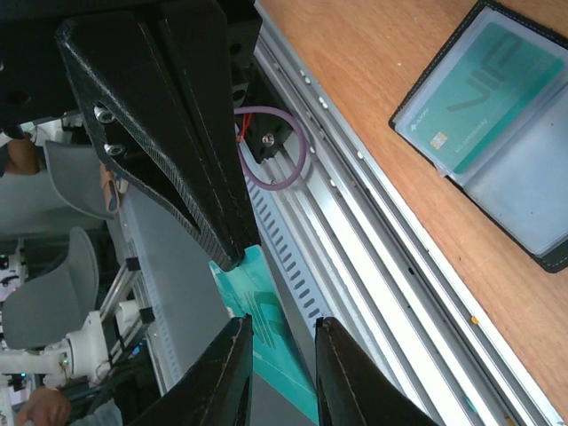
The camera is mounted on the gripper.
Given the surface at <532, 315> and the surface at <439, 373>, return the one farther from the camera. the surface at <439, 373>
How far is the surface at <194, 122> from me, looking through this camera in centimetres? 10.3 cm
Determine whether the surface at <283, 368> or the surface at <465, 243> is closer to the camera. the surface at <283, 368>
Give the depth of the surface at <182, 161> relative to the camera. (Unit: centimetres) 9.9 cm
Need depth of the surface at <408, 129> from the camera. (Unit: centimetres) 26.6 cm
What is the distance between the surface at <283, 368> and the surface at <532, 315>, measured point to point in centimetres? 19.4 cm
